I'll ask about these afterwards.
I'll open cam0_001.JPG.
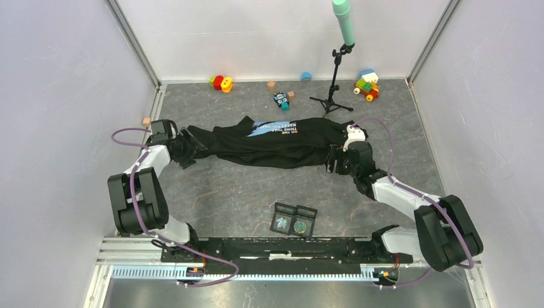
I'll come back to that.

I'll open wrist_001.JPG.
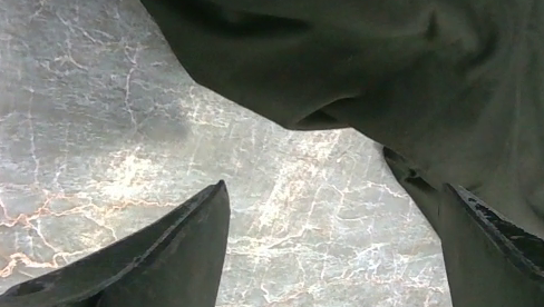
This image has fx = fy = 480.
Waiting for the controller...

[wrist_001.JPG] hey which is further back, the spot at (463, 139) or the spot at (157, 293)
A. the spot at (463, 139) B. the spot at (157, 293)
A. the spot at (463, 139)
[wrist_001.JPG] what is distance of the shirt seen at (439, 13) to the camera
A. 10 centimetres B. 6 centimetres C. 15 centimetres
C. 15 centimetres
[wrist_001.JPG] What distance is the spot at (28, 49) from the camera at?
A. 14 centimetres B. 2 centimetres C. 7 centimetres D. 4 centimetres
A. 14 centimetres
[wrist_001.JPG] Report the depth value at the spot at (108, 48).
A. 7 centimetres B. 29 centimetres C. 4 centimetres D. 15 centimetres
D. 15 centimetres
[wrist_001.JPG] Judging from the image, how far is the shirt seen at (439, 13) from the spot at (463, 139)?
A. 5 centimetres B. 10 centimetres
A. 5 centimetres
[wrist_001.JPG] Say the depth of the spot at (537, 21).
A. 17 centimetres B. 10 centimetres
A. 17 centimetres
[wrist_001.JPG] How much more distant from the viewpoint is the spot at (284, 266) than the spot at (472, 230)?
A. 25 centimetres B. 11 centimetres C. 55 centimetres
B. 11 centimetres
